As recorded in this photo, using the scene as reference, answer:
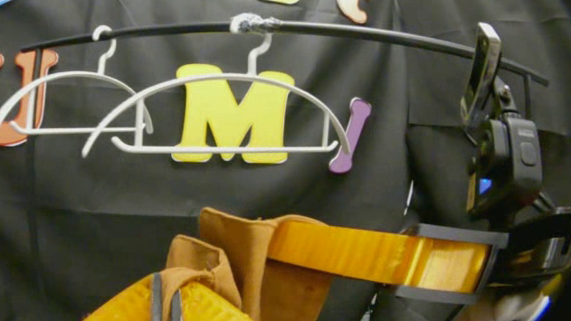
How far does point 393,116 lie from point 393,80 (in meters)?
0.150

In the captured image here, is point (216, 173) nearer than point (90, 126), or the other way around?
point (90, 126)

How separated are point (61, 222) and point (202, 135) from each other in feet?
1.520

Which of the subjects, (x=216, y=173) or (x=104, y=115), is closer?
(x=104, y=115)

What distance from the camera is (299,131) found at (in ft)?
2.869

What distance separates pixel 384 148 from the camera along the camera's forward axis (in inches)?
39.64

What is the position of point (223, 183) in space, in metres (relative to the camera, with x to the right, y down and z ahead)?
(-0.163, 0.069, 0.763)

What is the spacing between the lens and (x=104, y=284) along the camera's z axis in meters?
0.631

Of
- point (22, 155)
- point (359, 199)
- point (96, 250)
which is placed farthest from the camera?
point (359, 199)

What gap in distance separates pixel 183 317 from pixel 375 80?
105.1 cm

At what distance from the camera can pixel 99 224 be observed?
1.986 ft

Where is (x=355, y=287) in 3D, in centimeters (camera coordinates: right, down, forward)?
(34.4, 58.3, 110.8)

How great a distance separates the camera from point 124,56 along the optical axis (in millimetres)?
601

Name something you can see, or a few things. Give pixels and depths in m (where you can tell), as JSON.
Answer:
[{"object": "black rod", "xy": [370, 35], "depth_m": 0.297}, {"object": "brown garment", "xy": [257, 266]}]

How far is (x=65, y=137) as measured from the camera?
21.49 inches

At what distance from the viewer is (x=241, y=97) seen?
0.761 meters

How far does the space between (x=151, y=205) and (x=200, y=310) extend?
64.7cm

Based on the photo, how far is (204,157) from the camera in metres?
0.730
